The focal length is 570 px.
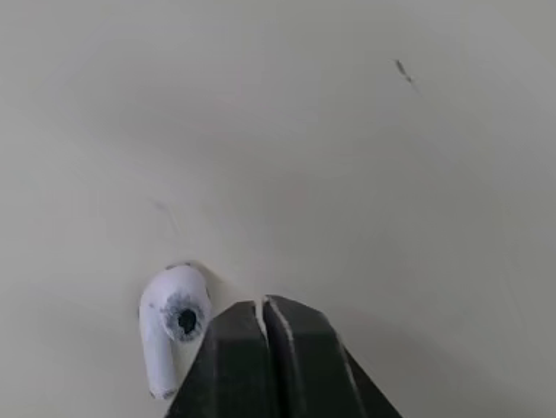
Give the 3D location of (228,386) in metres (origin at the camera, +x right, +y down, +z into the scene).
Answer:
(-0.006, 0.022, 0.067)

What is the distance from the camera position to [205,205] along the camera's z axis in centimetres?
13.5

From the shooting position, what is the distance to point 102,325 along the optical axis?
0.431 ft

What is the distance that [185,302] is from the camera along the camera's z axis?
126mm

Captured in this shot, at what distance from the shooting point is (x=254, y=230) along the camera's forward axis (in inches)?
5.36

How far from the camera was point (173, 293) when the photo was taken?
12.6 cm

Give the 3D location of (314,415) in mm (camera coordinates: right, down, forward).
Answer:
(4, 24, 63)

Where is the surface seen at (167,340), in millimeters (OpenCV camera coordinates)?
(-25, 30, 127)

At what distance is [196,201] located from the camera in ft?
0.44

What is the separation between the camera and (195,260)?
135 mm

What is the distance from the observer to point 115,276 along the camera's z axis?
5.20 inches

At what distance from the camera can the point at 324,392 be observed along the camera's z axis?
67mm
